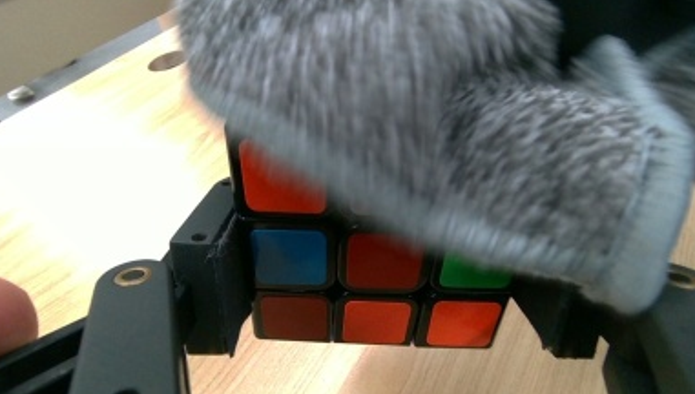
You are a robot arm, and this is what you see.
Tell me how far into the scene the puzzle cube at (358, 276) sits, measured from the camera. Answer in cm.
Approximately 9.2 centimeters.

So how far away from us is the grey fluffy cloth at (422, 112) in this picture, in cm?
The depth is 6.4 centimeters.

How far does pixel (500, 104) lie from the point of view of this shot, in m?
It's 0.069 meters away.

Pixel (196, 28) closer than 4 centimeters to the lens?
no

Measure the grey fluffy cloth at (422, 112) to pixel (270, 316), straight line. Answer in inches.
I'd say 2.5 inches.

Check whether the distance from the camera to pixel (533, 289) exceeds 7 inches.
no

